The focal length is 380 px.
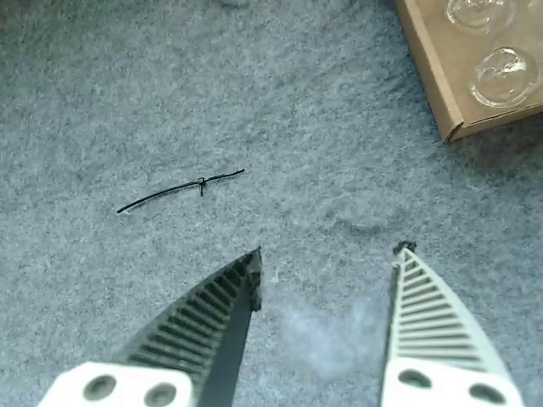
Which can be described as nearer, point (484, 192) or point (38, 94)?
point (484, 192)

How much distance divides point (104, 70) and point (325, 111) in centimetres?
18.7

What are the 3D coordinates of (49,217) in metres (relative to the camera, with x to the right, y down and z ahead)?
(-0.188, 0.012, 0.326)

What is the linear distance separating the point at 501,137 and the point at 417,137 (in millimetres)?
48

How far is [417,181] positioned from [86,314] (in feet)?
0.89

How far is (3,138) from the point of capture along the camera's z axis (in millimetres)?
344

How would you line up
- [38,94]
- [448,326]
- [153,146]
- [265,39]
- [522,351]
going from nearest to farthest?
1. [448,326]
2. [522,351]
3. [265,39]
4. [153,146]
5. [38,94]

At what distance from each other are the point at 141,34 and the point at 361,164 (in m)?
0.20

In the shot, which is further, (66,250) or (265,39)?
(66,250)

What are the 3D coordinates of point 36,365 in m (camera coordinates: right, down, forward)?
(-0.199, 0.137, 0.324)

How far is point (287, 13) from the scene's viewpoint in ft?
0.89

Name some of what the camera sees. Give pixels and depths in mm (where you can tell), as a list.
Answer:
- cardboard box (424, 69): 230 mm
- black cable tie (180, 187)

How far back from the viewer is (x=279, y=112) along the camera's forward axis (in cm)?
27.1

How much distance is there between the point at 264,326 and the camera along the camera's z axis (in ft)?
0.88

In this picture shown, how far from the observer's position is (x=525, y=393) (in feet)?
0.72

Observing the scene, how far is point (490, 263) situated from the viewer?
0.754 feet

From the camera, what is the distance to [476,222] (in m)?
0.23

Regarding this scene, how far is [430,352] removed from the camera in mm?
83
